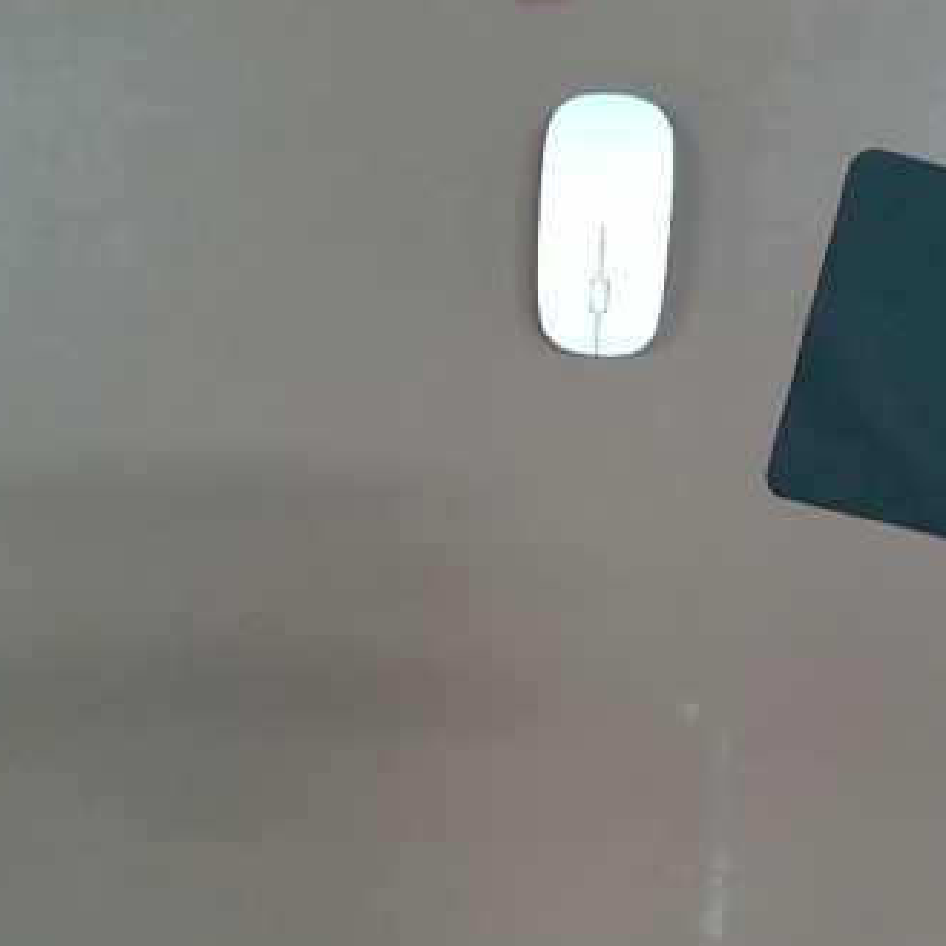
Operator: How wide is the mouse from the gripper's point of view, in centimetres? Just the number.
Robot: 5.8
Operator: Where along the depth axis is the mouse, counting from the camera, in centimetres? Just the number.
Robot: 48.4
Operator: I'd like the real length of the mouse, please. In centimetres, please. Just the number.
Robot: 11.3
